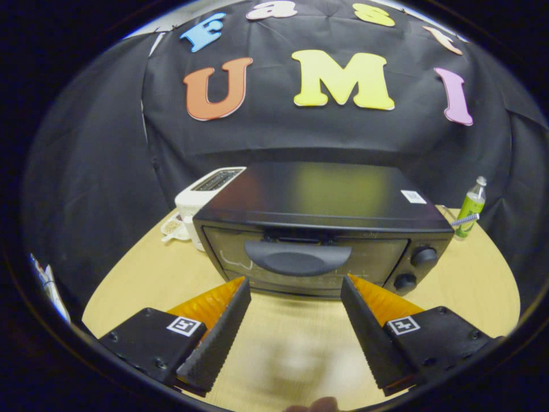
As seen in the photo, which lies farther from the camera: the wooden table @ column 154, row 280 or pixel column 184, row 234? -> pixel column 184, row 234
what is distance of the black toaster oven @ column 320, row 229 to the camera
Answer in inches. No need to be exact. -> 7 inches
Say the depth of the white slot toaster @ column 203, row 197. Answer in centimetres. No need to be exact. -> 34 centimetres
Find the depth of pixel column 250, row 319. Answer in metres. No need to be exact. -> 0.26 metres
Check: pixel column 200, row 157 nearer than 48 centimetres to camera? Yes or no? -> no
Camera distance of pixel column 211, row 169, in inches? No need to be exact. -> 30 inches
